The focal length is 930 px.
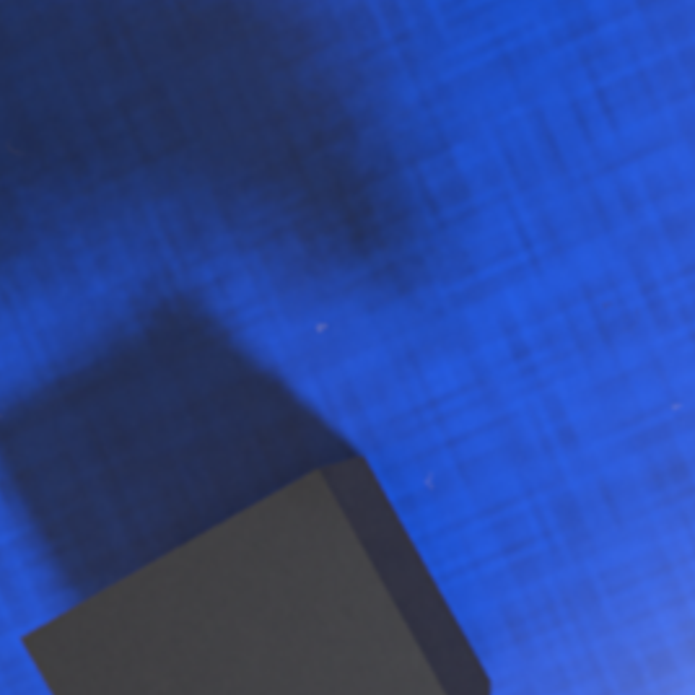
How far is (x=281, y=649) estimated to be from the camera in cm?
13.6

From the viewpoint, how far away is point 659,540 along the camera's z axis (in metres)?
0.18

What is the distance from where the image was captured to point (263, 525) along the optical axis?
0.452 ft

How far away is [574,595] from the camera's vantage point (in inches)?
7.13

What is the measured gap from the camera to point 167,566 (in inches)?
5.49

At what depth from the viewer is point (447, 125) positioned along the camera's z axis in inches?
7.57

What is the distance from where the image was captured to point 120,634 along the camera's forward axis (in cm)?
14.0
